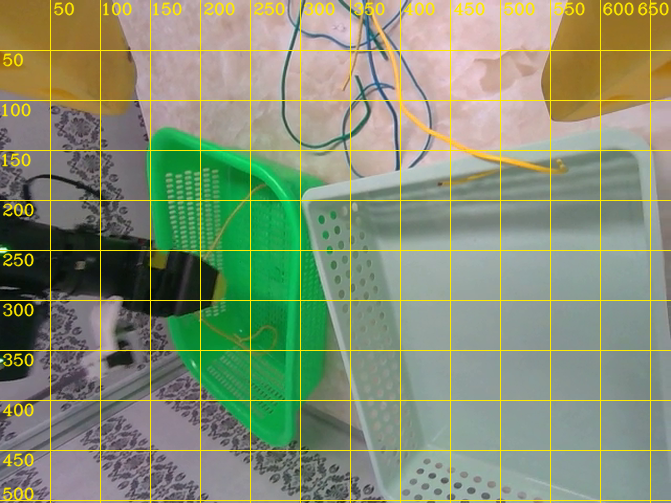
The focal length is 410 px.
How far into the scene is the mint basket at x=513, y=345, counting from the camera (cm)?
37 cm
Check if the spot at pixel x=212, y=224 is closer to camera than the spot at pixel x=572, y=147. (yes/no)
no
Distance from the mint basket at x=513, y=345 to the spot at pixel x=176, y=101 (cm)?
54 cm
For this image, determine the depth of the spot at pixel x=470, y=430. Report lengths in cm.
43 cm
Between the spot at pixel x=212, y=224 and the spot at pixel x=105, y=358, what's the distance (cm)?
24 cm
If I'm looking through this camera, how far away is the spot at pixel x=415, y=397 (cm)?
46 cm
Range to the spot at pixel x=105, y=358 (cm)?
38 cm
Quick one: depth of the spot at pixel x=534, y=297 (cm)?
34 cm
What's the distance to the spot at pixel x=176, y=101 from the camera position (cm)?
59 cm
